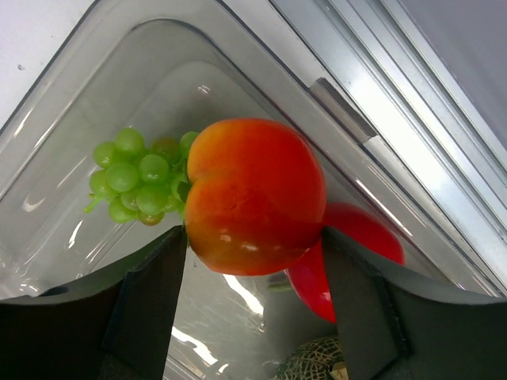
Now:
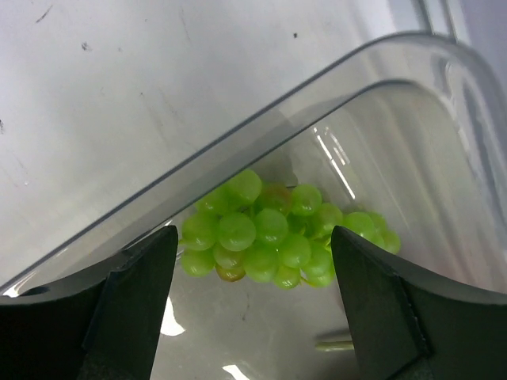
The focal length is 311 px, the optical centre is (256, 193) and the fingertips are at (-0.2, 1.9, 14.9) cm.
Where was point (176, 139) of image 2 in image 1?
[100, 123]
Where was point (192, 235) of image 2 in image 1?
[97, 186]
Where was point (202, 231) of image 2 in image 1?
[102, 181]
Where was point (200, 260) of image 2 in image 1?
[117, 207]
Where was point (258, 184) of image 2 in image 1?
[135, 136]
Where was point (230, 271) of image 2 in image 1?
[150, 215]
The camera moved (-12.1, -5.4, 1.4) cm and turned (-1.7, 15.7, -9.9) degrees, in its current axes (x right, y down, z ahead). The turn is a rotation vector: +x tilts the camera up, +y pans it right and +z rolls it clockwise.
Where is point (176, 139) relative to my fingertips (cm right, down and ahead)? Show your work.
In image 1: (100, 123)
Lens distortion: small
With the camera's turn undone = (100, 123) rotated by (1.7, -15.7, 9.9) degrees = (-9, 58)
Disparity in x = -9 - 176 = -185 px
Pixels from centre = -9 - 256 = -265 px
Depth = (focal length * move right - pixels from centre * move ahead) / disparity = (311 * (-12.1) - (-265) * 1.4) / (-185) = (-3763.1 - (-371)) / (-185) = -3392.1 / (-185) = 18.3 cm
Right of the camera = (x - centre x) * depth / focal length = (176 - 256) * 18.3 / 311 = -4.7 cm
Down from the camera = (y - centre y) * depth / focal length = (139 - 193) * 18.3 / 311 = -3.2 cm
Offset = (right, down, depth) - fingertips = (-4.7, -3.2, 18.3) - (-0.2, 1.9, 14.9) = (-4.5, -5.1, 3.4) cm
Between the fingers? no
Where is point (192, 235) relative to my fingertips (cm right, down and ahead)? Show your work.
In image 1: (97, 186)
Lens distortion: small
With the camera's turn undone = (97, 186) rotated by (1.7, -15.7, 9.9) degrees = (-26, 133)
Disparity in x = -26 - 192 = -218 px
Pixels from centre = -26 - 256 = -282 px
Depth = (focal length * move right - pixels from centre * move ahead) / disparity = (311 * (-12.1) - (-282) * 1.4) / (-218) = (-3763.1 - (-394.8)) / (-218) = -3368.3 / (-218) = 15.5 cm
Right of the camera = (x - centre x) * depth / focal length = (192 - 256) * 15.5 / 311 = -3.2 cm
Down from the camera = (y - centre y) * depth / focal length = (235 - 193) * 15.5 / 311 = 2.1 cm
Offset = (right, down, depth) - fingertips = (-3.2, 2.1, 15.5) - (-0.2, 1.9, 14.9) = (-3.0, 0.2, 0.6) cm
Between the fingers? maybe
